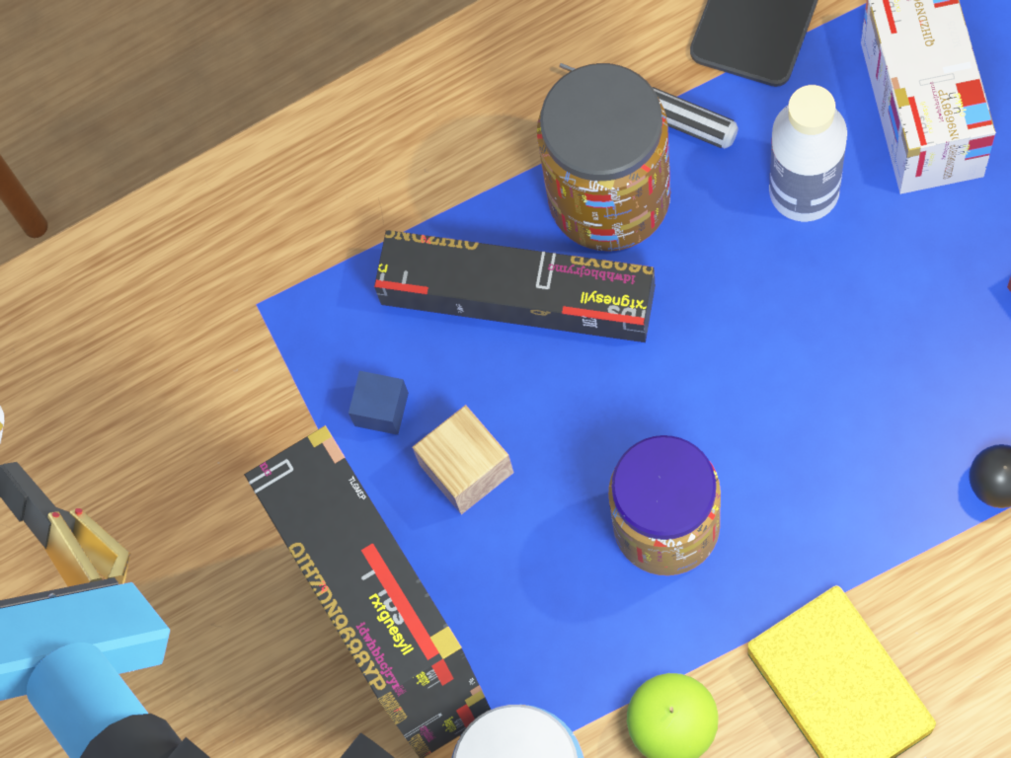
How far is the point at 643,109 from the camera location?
160.3cm

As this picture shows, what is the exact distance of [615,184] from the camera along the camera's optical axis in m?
1.61

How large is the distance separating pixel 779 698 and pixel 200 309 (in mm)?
492

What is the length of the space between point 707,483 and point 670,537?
42 millimetres

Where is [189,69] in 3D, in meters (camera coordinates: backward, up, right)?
(-2.784, 0.354, -0.362)

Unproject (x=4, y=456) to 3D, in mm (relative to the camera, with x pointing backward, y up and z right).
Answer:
(-1711, -54, -352)

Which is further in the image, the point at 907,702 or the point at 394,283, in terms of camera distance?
the point at 394,283

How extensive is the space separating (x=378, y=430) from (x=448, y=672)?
28.3 centimetres

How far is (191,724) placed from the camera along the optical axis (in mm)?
1641

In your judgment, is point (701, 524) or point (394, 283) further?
point (394, 283)

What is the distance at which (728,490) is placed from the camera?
1661 mm

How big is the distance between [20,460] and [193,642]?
18.4 cm

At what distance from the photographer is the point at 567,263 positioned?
5.510ft

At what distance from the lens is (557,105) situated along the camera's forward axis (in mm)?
1609

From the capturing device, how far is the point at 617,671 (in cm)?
162.8

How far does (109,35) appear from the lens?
2806mm

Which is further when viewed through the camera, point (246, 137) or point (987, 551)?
point (246, 137)

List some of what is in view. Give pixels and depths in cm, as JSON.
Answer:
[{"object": "jar", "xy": [604, 156], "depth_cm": 159.5}]
